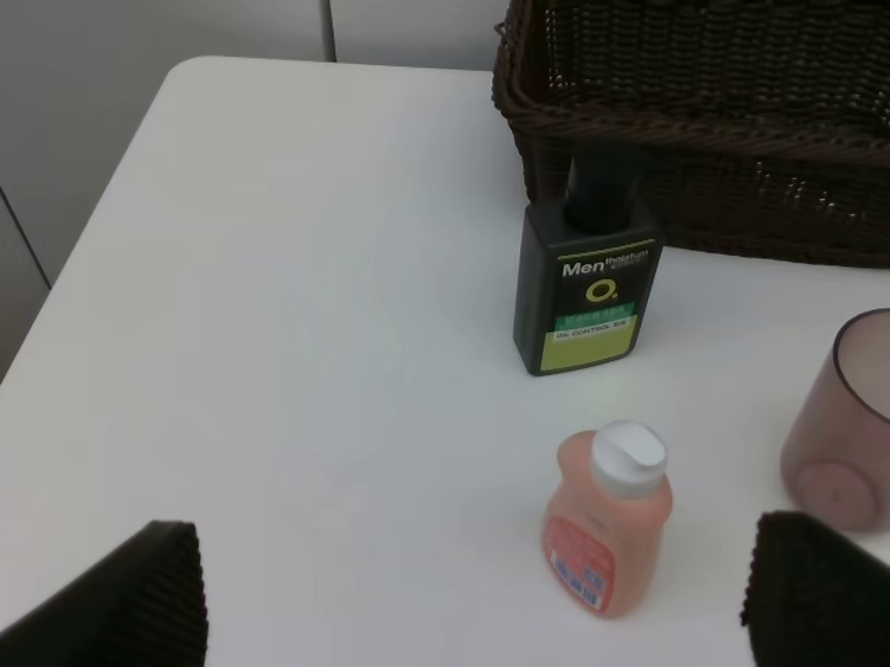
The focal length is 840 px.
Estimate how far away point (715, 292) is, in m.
0.575
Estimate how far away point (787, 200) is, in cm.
54.2
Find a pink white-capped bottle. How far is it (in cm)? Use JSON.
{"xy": [608, 528], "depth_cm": 38.2}
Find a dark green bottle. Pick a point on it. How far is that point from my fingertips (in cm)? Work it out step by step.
Where the fingertips would meet: at (475, 544), depth: about 12.4 cm
Dark green bottle: at (587, 285), depth: about 47.4 cm
Forward = object depth - fingertip depth = 47.4 - 12.4 = 35.0 cm
Right of the fingertips: about 7.2 cm
Down from the fingertips: about -6.0 cm
Straight-line distance = sqrt(forward^2 + right^2 + down^2) = sqrt(35.0^2 + 7.2^2 + (-6.0)^2) = 36.2 cm
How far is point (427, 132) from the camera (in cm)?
68.7
